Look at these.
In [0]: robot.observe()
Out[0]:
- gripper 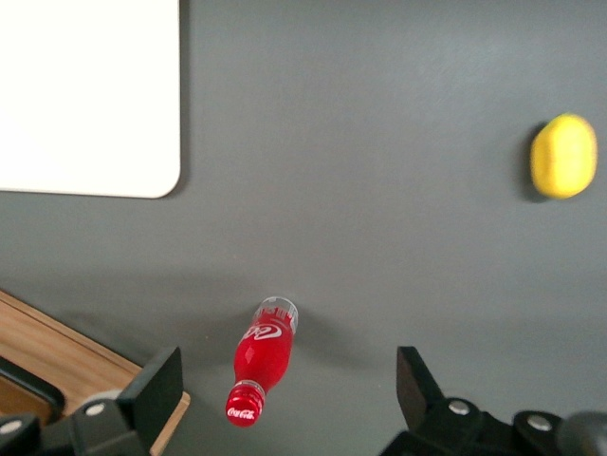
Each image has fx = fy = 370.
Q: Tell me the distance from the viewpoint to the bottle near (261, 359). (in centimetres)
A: Roughly 31.8 centimeters
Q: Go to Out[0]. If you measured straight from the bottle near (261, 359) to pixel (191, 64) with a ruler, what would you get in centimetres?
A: Roughly 32.6 centimeters
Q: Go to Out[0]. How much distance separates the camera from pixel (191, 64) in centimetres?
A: Roughly 41.0 centimeters
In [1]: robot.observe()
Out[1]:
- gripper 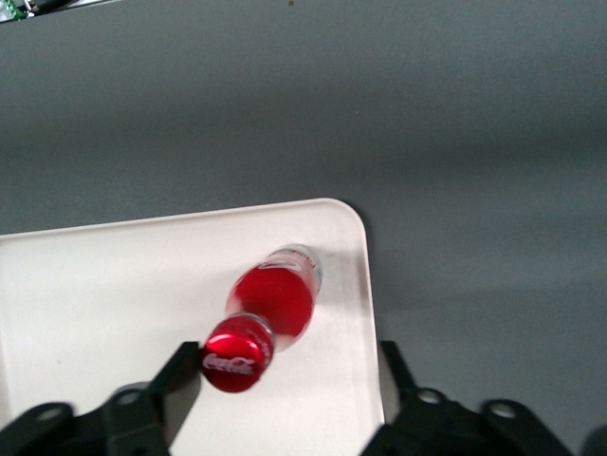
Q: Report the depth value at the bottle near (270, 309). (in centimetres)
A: Roughly 19.1 centimeters
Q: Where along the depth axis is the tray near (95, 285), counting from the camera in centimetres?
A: Roughly 34.9 centimeters
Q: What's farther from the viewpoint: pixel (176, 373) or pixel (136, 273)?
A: Pixel (136, 273)
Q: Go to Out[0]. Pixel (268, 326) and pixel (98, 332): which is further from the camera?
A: Pixel (98, 332)
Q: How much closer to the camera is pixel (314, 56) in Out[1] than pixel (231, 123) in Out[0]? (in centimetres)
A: 9.7 centimeters
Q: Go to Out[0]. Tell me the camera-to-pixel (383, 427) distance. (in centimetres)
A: Roughly 47.0 centimeters
